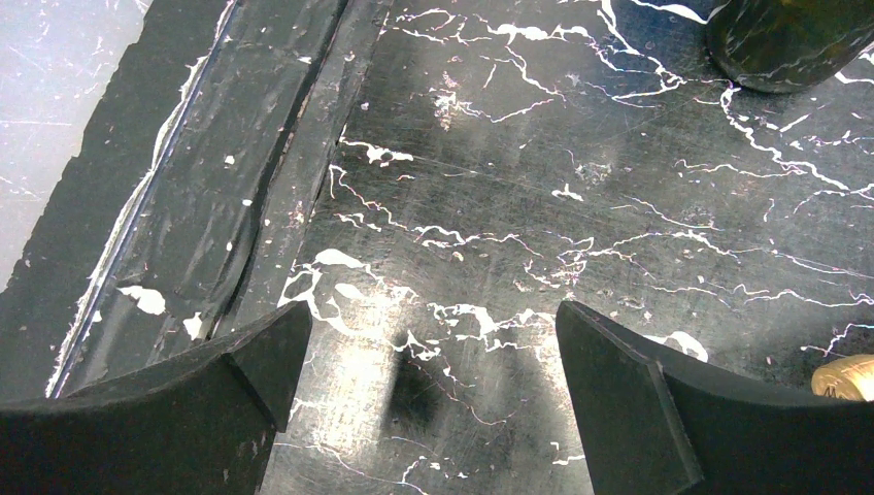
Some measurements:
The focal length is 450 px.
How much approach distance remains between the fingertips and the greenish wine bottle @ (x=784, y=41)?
Approx. 5.1 in.
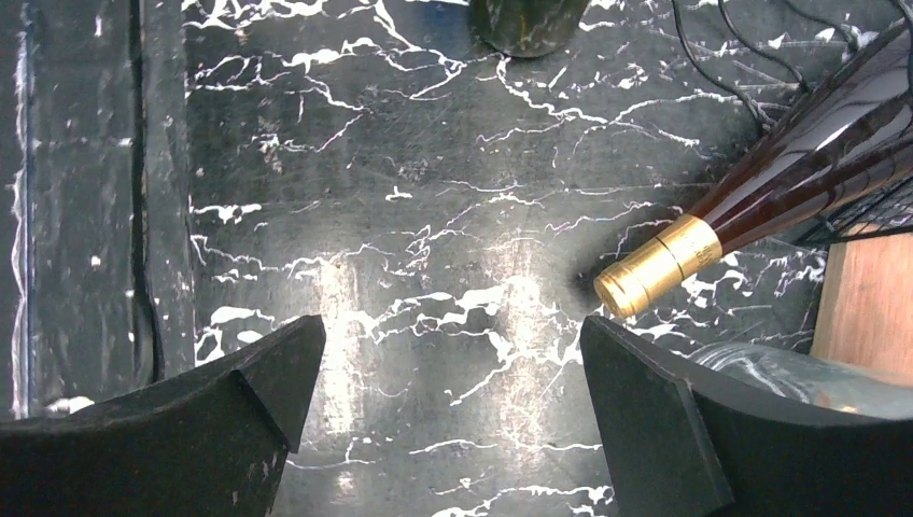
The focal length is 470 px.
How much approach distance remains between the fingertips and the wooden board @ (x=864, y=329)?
Approx. 2.6 in.
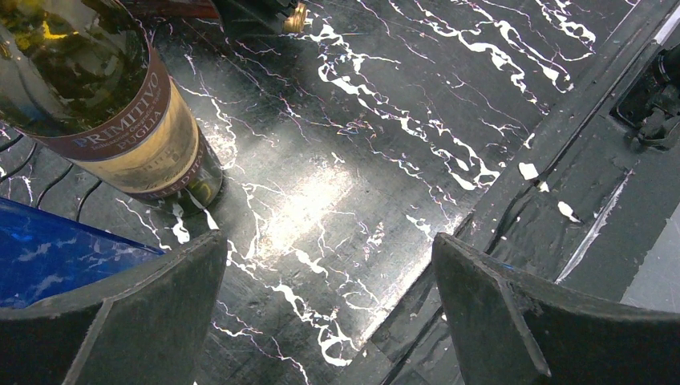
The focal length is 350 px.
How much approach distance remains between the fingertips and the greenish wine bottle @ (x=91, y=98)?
Approx. 1.8 in.
